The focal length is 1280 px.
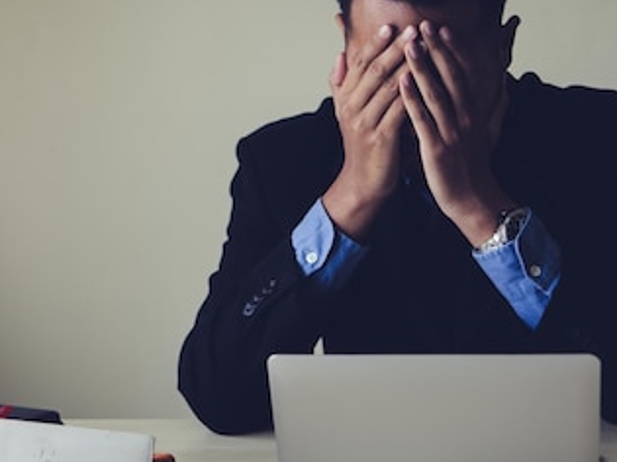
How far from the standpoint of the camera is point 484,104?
175 cm

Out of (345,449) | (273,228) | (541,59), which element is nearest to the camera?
(345,449)

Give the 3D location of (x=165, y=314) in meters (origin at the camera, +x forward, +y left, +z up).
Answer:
(2.65, 0.29, -0.17)

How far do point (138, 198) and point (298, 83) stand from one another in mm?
404

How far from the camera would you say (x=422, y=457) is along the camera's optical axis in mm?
1248

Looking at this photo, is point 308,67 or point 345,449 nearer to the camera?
point 345,449

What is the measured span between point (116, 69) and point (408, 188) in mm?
908

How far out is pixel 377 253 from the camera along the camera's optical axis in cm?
184

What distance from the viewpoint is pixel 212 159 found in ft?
8.40

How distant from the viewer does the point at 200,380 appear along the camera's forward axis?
5.37ft

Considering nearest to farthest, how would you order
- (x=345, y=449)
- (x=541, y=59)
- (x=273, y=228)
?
(x=345, y=449), (x=273, y=228), (x=541, y=59)

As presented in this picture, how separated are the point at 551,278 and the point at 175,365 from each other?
1.22m

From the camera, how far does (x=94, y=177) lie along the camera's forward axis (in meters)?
2.59

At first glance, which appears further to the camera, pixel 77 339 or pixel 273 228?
pixel 77 339

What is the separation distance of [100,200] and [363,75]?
105cm

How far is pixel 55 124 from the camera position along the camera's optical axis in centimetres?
258

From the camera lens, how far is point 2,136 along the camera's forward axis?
2.60 meters

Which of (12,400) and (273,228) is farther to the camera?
(12,400)

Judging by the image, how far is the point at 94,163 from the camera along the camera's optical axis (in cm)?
259

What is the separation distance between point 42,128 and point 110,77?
177 mm

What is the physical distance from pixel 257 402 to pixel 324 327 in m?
0.28

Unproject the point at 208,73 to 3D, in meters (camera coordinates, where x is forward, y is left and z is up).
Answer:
(2.52, 0.20, 0.31)

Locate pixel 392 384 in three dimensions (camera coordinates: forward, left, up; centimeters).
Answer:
(122, -8, -15)
